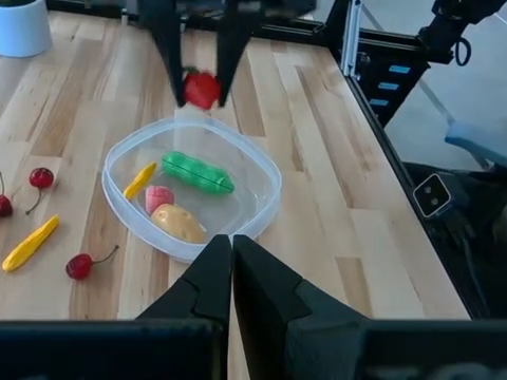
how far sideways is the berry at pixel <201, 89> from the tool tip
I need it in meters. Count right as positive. -0.014
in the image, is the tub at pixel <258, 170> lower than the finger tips no
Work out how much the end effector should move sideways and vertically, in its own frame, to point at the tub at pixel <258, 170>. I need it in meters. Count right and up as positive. (+0.057, -0.069)
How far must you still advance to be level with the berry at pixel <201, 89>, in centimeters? 17.7
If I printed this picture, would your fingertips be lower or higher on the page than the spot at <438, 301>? higher
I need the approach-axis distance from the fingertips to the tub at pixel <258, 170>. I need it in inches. 13.1
